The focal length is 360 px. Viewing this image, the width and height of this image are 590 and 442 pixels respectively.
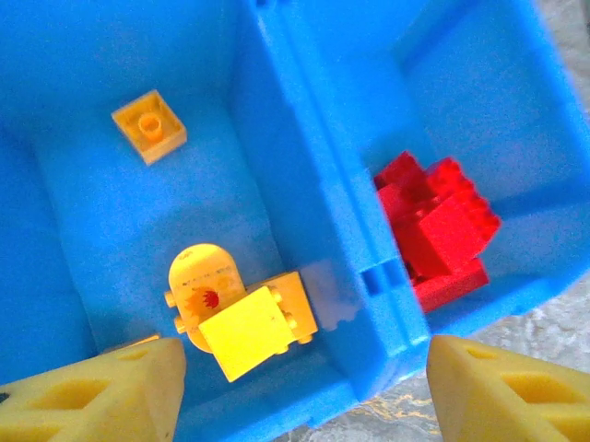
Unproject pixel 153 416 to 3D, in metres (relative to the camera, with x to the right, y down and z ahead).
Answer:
(-0.031, 0.042, 0.076)

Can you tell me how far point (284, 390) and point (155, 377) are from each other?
14.7 centimetres

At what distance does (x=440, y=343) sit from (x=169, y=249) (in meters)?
0.19

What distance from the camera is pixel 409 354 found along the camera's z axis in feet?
0.51

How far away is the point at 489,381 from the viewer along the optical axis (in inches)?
2.59

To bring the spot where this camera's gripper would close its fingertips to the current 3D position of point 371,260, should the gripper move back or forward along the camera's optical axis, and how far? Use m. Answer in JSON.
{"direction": "forward", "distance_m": 0.059}

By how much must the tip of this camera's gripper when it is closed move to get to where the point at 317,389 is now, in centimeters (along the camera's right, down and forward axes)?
(0.9, 5.7, 10.5)

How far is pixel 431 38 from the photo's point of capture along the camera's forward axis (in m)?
0.27

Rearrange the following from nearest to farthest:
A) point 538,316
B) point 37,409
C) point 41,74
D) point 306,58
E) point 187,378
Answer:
point 37,409 < point 306,58 < point 41,74 < point 187,378 < point 538,316

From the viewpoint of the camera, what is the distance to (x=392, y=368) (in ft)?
0.54

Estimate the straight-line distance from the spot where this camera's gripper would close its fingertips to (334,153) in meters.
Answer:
0.09

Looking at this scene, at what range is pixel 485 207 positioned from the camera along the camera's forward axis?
25.3 centimetres

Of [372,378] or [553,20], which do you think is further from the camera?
[553,20]

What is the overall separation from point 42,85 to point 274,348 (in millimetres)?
187

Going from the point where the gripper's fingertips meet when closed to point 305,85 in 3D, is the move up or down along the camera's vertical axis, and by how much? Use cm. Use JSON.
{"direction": "up", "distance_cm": 9.5}

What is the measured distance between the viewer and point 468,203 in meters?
0.25

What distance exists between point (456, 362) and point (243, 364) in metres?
0.12

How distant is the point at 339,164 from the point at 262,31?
0.07 metres

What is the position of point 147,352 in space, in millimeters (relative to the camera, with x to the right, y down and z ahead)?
(-34, 29, 81)

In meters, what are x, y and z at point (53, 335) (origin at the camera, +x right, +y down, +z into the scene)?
(-0.118, 0.055, 0.171)

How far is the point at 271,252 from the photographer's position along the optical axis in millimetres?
253

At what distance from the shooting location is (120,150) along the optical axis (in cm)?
23.9

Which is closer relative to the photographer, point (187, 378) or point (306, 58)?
point (306, 58)

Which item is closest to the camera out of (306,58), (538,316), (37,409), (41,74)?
(37,409)

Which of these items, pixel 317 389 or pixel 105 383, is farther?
pixel 317 389

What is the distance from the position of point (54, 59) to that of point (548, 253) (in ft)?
1.02

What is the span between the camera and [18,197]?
0.18m
